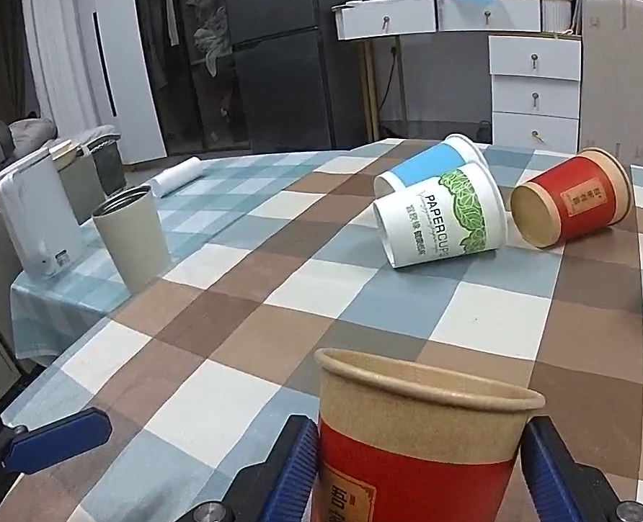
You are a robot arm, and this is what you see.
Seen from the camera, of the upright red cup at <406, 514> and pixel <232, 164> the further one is pixel <232, 164>.
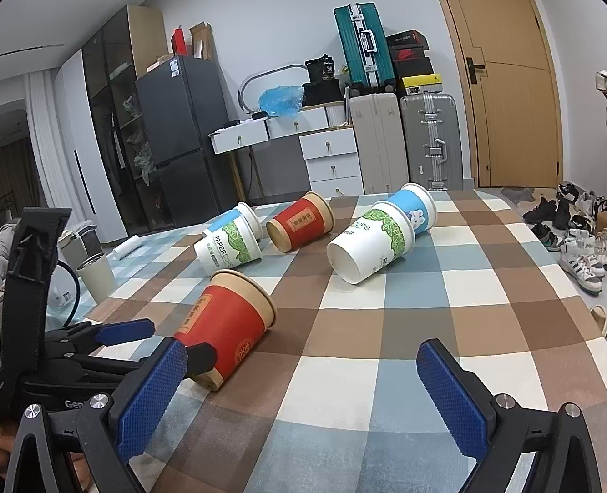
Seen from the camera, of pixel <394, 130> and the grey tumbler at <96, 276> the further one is pixel <394, 130>.
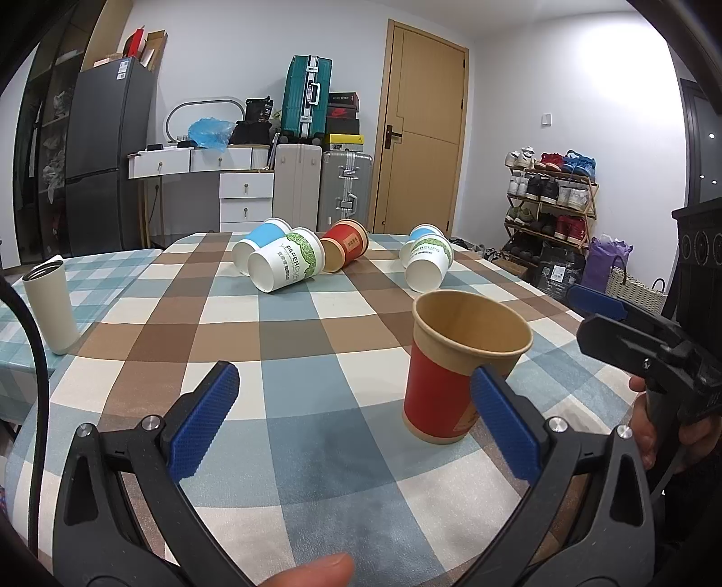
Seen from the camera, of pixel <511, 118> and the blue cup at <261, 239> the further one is pixel <511, 118>.
